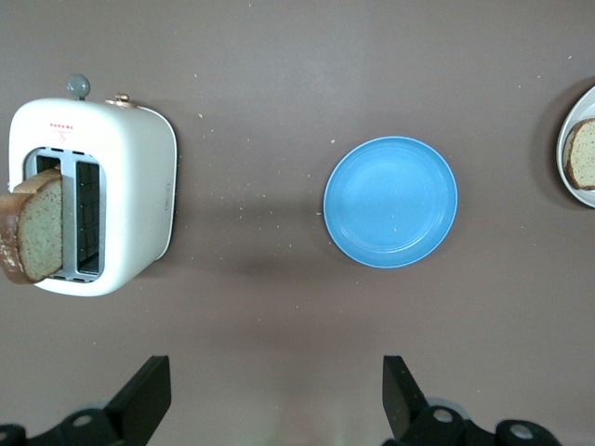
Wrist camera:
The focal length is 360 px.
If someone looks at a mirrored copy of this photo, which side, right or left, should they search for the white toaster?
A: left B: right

B

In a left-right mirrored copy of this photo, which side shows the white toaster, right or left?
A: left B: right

B

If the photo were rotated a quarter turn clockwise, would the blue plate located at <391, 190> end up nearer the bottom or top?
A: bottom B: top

A

